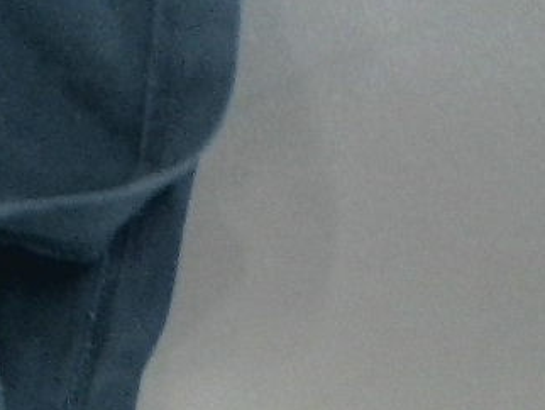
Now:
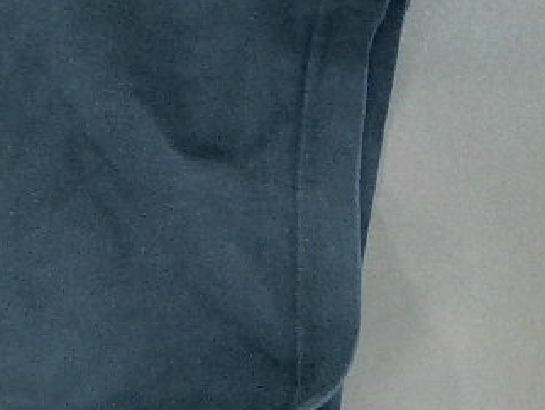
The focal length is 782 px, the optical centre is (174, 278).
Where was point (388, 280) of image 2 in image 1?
[271, 46]
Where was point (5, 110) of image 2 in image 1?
out of view
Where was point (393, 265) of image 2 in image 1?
[280, 26]
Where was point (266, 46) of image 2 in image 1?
out of view
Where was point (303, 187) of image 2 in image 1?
out of view
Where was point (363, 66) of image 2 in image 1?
out of view
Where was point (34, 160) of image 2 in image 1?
out of view
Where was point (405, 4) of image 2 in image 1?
out of view
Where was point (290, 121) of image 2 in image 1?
out of view
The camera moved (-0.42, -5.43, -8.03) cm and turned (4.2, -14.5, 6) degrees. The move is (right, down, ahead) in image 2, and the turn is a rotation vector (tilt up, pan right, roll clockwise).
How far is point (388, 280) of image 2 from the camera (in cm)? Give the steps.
Match in image 1: (271, 46)
Lens distortion: small
Corrected for the turn = (271, 46) rotated by (-4.2, 14.5, -6) degrees = (455, 75)
Disparity in y = 75 - 280 = -205 px
Pixels from centre = 75 - 278 = -203 px
Depth = (focal length · move down - pixels from centre · move ahead) / disparity = (782 · (-5.43) - (-203) · (-8.03)) / (-205) = (-4246.26 - 1630.09) / (-205) = -5876.35 / (-205) = 28.7 cm
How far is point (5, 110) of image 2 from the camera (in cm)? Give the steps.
Match in image 1: out of view, so can't triangulate
Depth ≈ 30.8 cm
